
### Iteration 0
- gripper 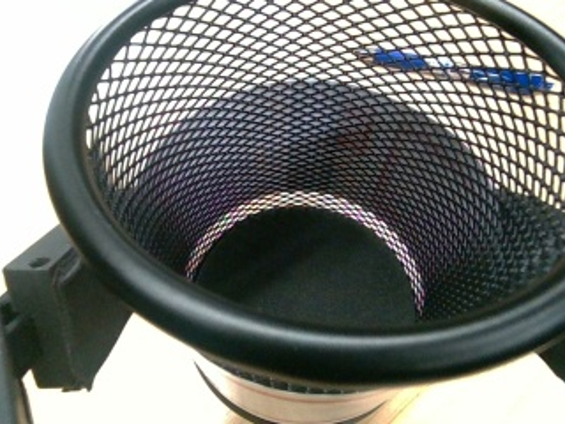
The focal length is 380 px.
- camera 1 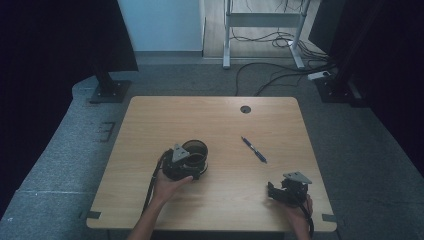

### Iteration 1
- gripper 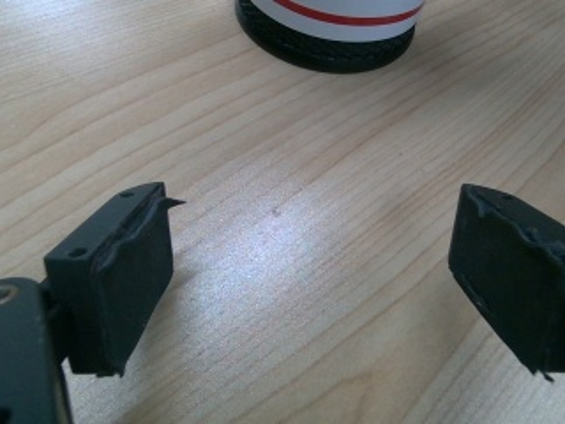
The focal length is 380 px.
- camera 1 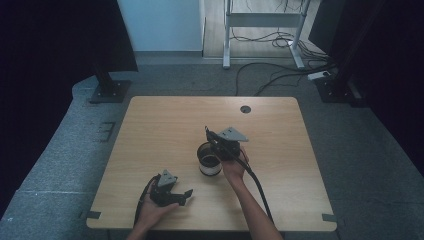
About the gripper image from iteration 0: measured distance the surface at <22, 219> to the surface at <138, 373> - 11.6 centimetres
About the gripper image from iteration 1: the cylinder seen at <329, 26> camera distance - 14.2 centimetres
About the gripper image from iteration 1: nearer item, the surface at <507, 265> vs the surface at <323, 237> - The surface at <507, 265>
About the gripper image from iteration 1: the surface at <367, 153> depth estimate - 14.1 centimetres
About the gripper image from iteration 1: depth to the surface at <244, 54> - 15.9 centimetres
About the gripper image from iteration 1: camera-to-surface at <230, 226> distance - 12.1 centimetres
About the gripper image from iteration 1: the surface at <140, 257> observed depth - 8.1 centimetres
